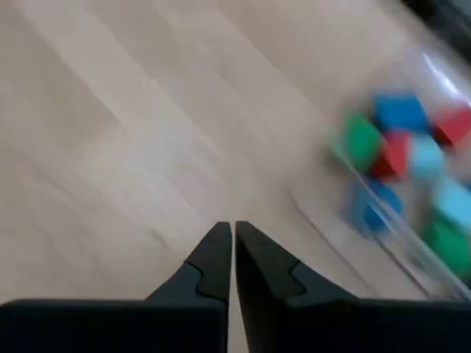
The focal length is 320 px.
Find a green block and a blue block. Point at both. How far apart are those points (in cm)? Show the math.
Green block: at (363, 140), depth ≈ 25.6 cm
Blue block: at (400, 114), depth ≈ 26.4 cm
Offset in the image plane ≈ 4.2 cm
Depth offset = 26.4 − 25.6 = 0.8 cm
Distance = √(offset in the image plane² + depth offset²) = √(4.2² + 0.8²) = 4.3 cm
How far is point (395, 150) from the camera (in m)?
0.25
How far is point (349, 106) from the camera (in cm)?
28.5
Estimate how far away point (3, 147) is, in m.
0.24
